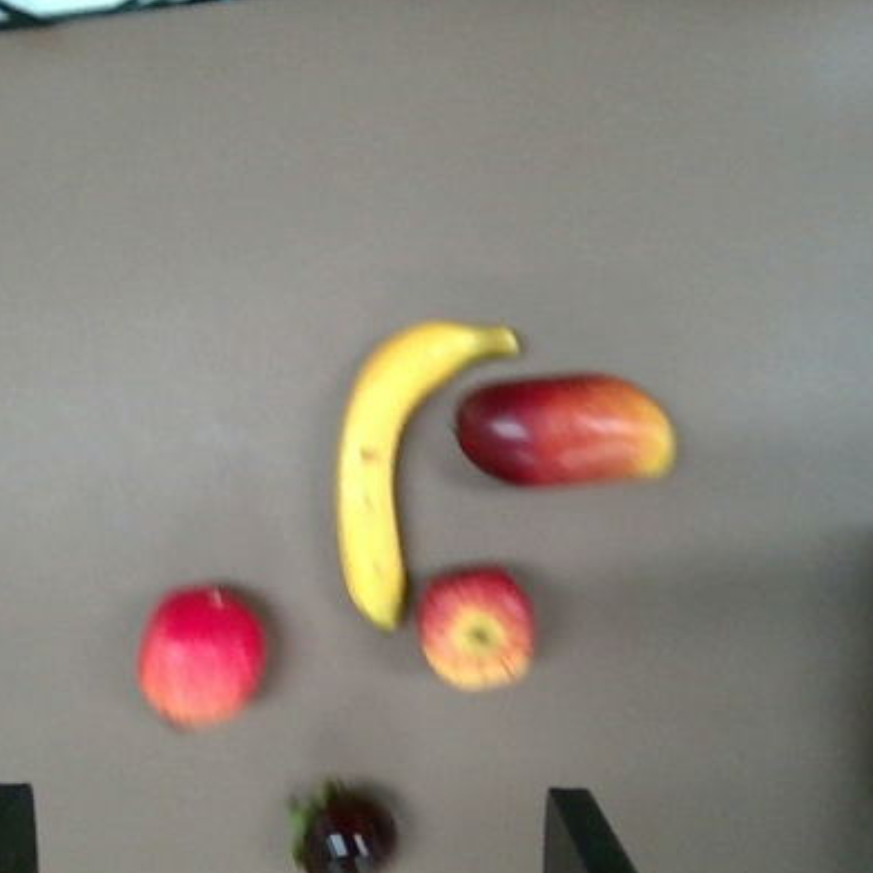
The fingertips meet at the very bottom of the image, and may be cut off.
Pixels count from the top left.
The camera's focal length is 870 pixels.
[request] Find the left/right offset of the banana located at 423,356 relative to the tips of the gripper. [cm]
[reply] 5.5 to the right
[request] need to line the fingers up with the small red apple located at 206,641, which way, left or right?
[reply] left
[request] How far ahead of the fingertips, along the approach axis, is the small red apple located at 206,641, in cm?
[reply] 32.7
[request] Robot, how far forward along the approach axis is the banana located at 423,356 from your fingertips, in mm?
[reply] 350
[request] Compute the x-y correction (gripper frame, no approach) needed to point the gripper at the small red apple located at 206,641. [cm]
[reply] 6.9 to the left, then 4.4 down
